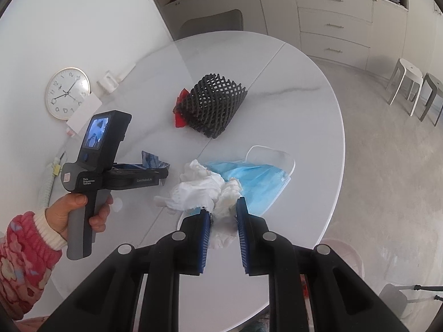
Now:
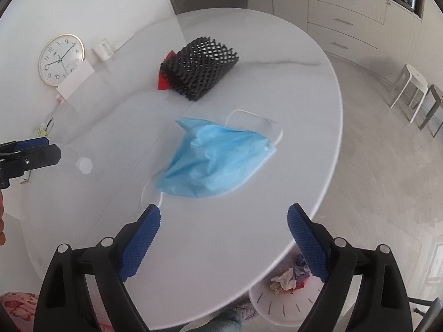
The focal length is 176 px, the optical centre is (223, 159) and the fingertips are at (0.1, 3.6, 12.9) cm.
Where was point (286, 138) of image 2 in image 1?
[298, 167]
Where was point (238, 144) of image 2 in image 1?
[260, 180]
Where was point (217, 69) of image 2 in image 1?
[231, 107]
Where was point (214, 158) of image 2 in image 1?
[243, 195]
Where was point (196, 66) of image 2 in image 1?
[211, 105]
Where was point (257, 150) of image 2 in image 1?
[275, 182]
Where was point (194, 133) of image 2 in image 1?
[225, 177]
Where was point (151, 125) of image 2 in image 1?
[175, 164]
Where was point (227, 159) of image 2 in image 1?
[253, 194]
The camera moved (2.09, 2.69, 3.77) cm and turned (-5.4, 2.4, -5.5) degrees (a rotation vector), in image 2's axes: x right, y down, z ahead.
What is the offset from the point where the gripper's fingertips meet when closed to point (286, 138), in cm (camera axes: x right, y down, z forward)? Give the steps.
In image 1: (298, 167)
Lens distortion: too large to triangulate
Estimated depth ~ 22.4 cm
Right of the camera ~ 8.5 cm
Down from the camera ~ -2.8 cm
From the fingertips = (right, down, depth) - fingertips = (8.5, -2.8, 22.4) - (0.1, 3.6, 12.9) = (8.4, -6.4, 9.5) cm
Is that point where the fingertips would close? no
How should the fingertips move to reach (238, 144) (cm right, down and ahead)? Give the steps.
In image 1: (260, 180)
Lens distortion: small
Without the rotation = (260, 180) rotated by (5.4, -2.4, 5.5) degrees = (251, 166)
Parallax in y = 166 - 144 = 22 px
Pixels from centre = 166 - 159 = 7 px
Depth = (focal length * move down - pixels from centre * move ahead) / parallax = (176 * 2.69 - 7 * 3.77) / 22 = (473.44 - 26.39) / 22 = 447.05 / 22 = 20.3 cm
Right of the camera = (x - centre x) * depth / focal length = (238 - 223) * 20.3 / 176 = 1.7 cm
Down from the camera = (y - centre y) * depth / focal length = (144 - 159) * 20.3 / 176 = -1.7 cm
From the fingertips = (right, down, depth) - fingertips = (1.7, -1.7, 20.3) - (0.1, 3.6, 12.9) = (1.6, -5.3, 7.4) cm
Is that point where the fingertips would close? no
